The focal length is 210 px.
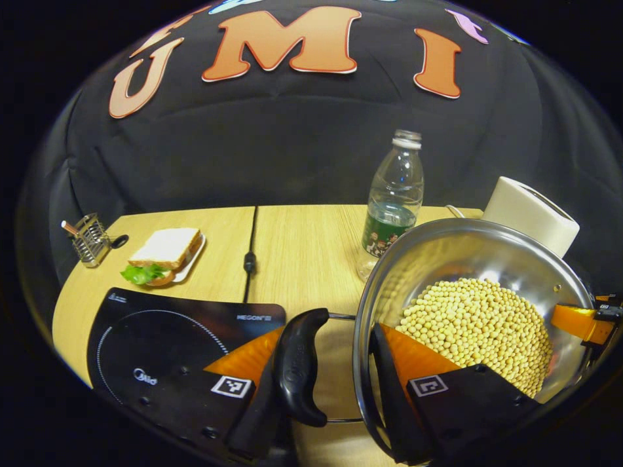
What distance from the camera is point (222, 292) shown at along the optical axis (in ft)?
0.843

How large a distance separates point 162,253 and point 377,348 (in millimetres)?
329

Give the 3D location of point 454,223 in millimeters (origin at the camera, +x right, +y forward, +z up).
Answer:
(135, 165, 11)

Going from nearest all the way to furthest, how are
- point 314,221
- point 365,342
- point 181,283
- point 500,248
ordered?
point 365,342
point 500,248
point 181,283
point 314,221

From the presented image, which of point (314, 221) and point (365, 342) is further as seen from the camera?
point (314, 221)

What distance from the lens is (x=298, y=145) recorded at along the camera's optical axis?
0.412 meters

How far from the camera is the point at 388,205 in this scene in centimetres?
20.9

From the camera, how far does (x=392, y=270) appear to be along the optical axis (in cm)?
14.7

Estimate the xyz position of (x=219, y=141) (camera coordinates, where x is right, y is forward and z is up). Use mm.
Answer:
(-216, 407, 240)

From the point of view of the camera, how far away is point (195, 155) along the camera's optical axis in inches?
16.68

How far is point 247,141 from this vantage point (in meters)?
0.411

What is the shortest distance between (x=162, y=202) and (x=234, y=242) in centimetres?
35.2

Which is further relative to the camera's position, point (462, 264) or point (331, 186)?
point (331, 186)

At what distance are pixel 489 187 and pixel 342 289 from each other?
510 millimetres

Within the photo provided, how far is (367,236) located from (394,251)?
101 millimetres

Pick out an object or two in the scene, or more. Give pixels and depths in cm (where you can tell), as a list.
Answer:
- soybean-filled pot (472, 261): 18.0 cm
- induction cooktop (171, 332)

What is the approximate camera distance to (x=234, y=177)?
0.470 metres

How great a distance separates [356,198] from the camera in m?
0.498
